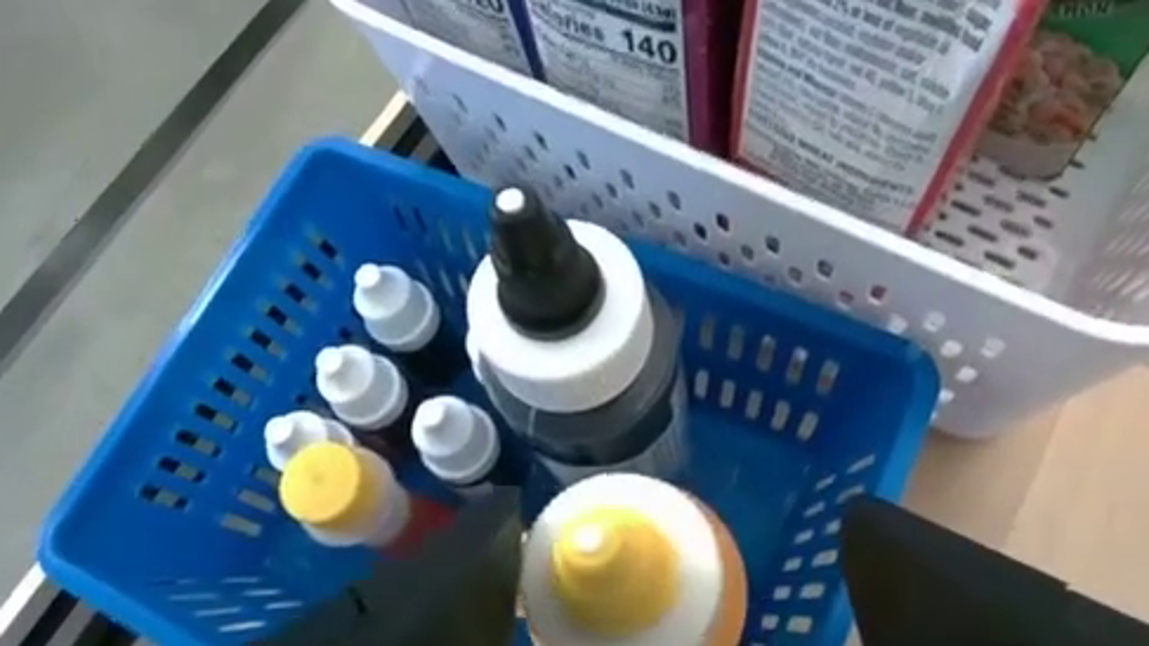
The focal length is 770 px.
The distance between the lens and the yellow cap at pixel <614, 557> is 10 cm.
